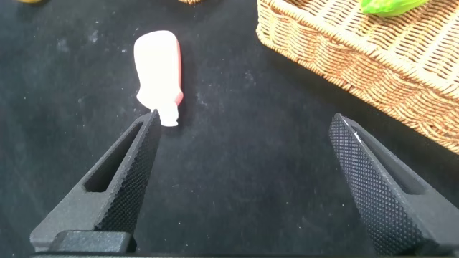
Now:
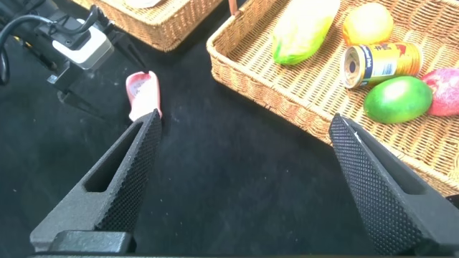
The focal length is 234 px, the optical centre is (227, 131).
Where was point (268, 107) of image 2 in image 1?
[348, 88]
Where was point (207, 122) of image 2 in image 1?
[249, 108]
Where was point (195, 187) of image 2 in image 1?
[229, 208]
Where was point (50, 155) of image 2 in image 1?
[40, 146]
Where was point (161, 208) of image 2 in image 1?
[178, 235]
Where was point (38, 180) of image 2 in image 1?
[25, 179]
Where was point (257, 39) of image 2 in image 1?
out of view
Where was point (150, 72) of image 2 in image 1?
[168, 32]
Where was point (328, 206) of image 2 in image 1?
out of view
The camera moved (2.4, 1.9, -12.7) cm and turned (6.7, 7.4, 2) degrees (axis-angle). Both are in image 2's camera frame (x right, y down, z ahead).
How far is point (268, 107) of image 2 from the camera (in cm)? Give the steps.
Match in image 1: (348, 88)
Lens distortion: small
With the camera's turn undone = (348, 88) rotated by (-6.7, -7.4, -2) degrees = (309, 114)
Shift in x = 309 - 268 = 41 px
Pixels from centre = 309 - 227 = 82 px
Depth = (focal length · move right - pixels from centre · move ahead) / shift = (234 · 2.4 - 82 · (-12.7)) / 41 = (561.6 - (-1041.4)) / 41 = 1603 / 41 = 39.1 cm
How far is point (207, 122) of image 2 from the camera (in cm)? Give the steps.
Match in image 1: (249, 108)
Lens distortion: small
With the camera's turn undone = (249, 108) rotated by (-6.7, -7.4, -2) degrees = (218, 135)
Shift in y = 135 - 122 = 13 px
Pixels from centre = 135 - 131 = 4 px
Depth = (focal length · move down - pixels from centre · move ahead) / shift = (234 · 1.9 - 4 · (-12.7)) / 13 = (444.6 - (-50.8)) / 13 = 495.4 / 13 = 38.1 cm
